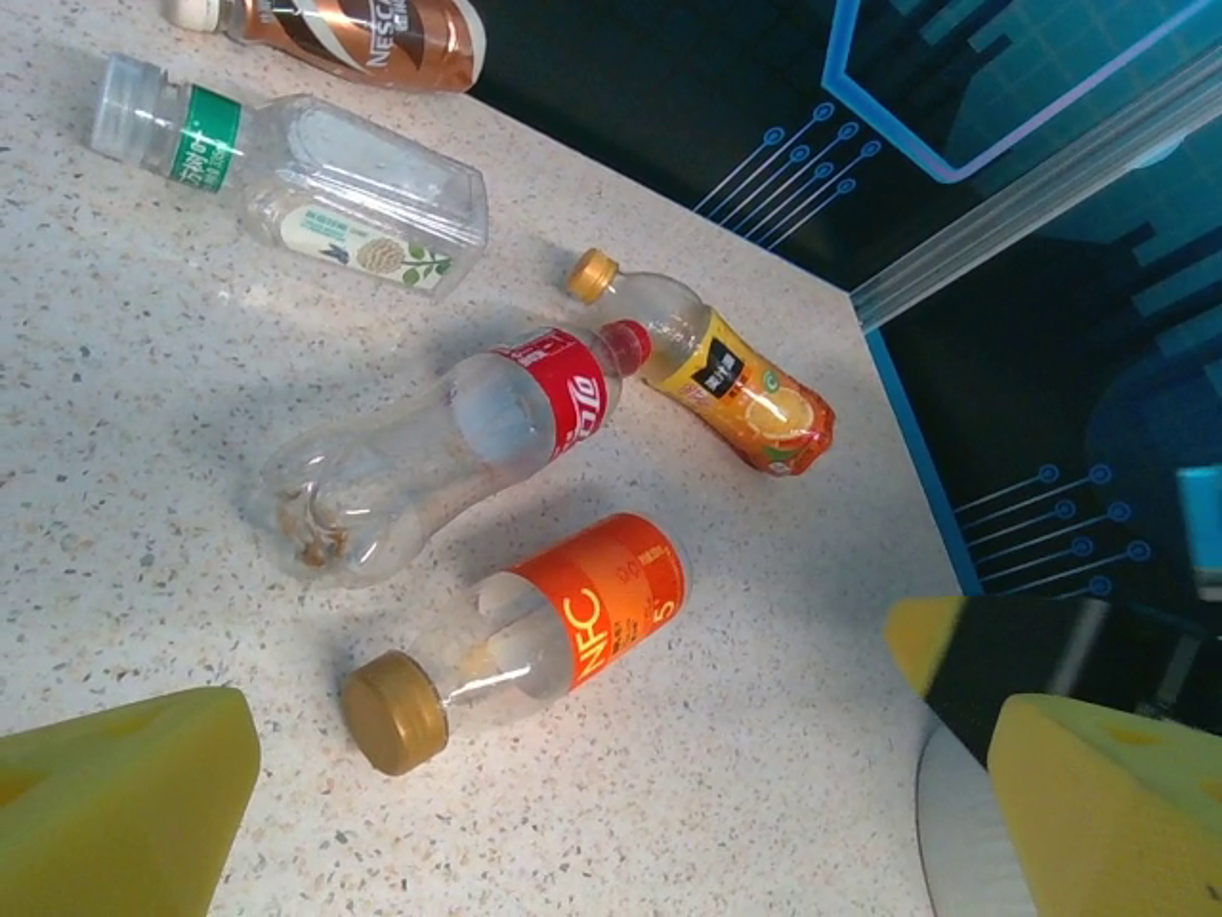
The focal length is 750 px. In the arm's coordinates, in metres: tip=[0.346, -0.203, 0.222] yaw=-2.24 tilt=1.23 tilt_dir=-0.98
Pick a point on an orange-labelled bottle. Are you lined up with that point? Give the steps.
Orange-labelled bottle: pixel (537, 629)
Where the gripper would land if lowered vertically: (167, 880)
Gap right in the image: about 0.087 m
Gap up in the image: about 0.088 m
Image right, in the arm's axes = (cos(yaw), sin(yaw)) = (cos(-2.24), sin(-2.24)) = (-0.620, -0.784)
Image up, in the arm's axes = (-sin(yaw), cos(yaw)) = (0.784, -0.620)
Move = gap right * image right + gap up * image up = 0.087 * (-0.620, -0.784) + 0.088 * (0.784, -0.620) = (0.015, -0.123) m
Goal = tip + move = (0.346, -0.203) + (0.015, -0.123) = (0.361, -0.326) m
Length of the move = sqrt(0.015^2 + (-0.123)^2) = 0.124 m
Lined up (within 0.02 m)? 0.124 >= 0.02, so no
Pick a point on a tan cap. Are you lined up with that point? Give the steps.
Tan cap: pixel (392, 705)
Where the gripper would land if lowered vertically: (167, 880)
Gap right in the image: about 0.041 m
Gap up in the image: about 0.051 m
Image right, in the arm's axes = (cos(yaw), sin(yaw)) = (cos(-2.24), sin(-2.24)) = (-0.620, -0.784)
Image up, in the arm's axes = (-sin(yaw), cos(yaw)) = (0.784, -0.620)
Move = gap right * image right + gap up * image up = 0.041 * (-0.620, -0.784) + 0.051 * (0.784, -0.620) = (0.015, -0.064) m
Goal = tip + move = (0.346, -0.203) + (0.015, -0.064) = (0.361, -0.267) m
Length of the move = sqrt(0.015^2 + (-0.064)^2) = 0.066 m
Lined up (within 0.02 m)? 0.066 >= 0.02, so no
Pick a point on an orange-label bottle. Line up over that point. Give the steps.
Orange-label bottle: pixel (613, 581)
Where the gripper would land if lowered vertically: (167, 880)
Gap right in the image: about 0.120 m
Gap up in the image: about 0.116 m
Image right, in the arm's axes = (cos(yaw), sin(yaw)) = (cos(-2.24), sin(-2.24)) = (-0.620, -0.784)
Image up, in the arm's axes = (-sin(yaw), cos(yaw)) = (0.784, -0.620)
Move = gap right * image right + gap up * image up = 0.120 * (-0.620, -0.784) + 0.116 * (0.784, -0.620) = (0.017, -0.166) m
Goal = tip + move = (0.346, -0.203) + (0.017, -0.166) = (0.363, -0.369) m
Length of the move = sqrt(0.017^2 + (-0.166)^2) = 0.167 m
Lined up to begin with (within 0.02 m)? 0.167 >= 0.02, so no
